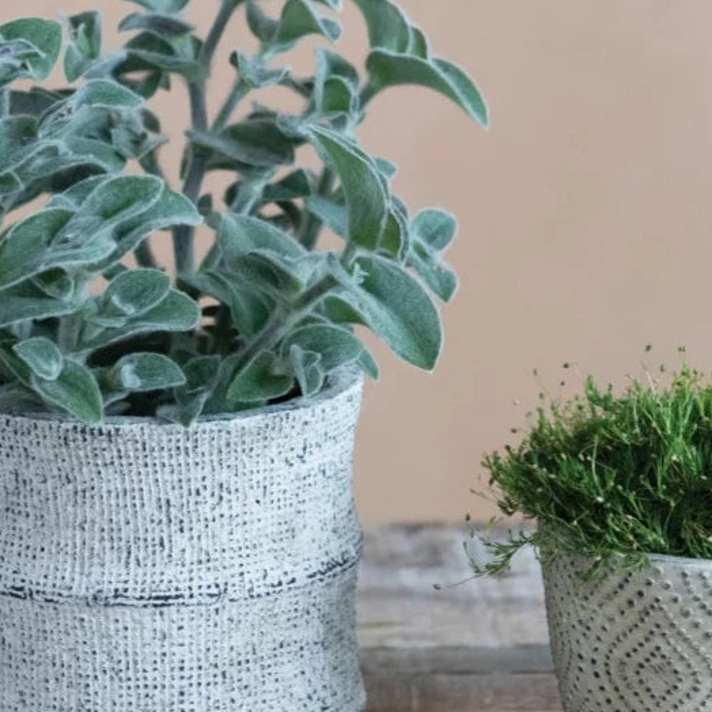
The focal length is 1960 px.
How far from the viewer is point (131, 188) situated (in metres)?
0.79

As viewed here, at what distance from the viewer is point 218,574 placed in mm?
845

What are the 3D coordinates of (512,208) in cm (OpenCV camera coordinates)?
(14, -14, 181)

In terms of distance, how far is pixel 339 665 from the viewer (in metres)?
0.90

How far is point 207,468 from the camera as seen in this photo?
2.72ft

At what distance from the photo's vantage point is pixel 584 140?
5.89 ft

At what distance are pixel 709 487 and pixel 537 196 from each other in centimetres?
100

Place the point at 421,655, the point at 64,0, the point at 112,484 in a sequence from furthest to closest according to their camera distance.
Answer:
the point at 64,0 → the point at 421,655 → the point at 112,484

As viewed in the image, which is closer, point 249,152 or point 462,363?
point 249,152

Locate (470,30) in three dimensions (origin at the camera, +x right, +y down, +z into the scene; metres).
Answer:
(0.10, -0.29, 1.76)

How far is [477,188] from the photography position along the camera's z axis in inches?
70.9

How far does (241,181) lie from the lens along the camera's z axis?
3.08ft

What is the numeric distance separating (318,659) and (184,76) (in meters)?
0.28

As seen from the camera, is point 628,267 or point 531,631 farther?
point 628,267

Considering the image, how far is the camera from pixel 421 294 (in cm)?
81

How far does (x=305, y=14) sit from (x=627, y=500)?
10.5 inches

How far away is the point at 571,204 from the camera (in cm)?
181

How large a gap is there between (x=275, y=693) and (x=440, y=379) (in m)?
1.03

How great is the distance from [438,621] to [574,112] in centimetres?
78

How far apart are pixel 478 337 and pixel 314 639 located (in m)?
0.98

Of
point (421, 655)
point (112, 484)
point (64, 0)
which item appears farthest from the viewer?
point (64, 0)

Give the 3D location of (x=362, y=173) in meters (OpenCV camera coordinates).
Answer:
(0.00, -0.07, 0.78)

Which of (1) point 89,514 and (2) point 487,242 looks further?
(2) point 487,242
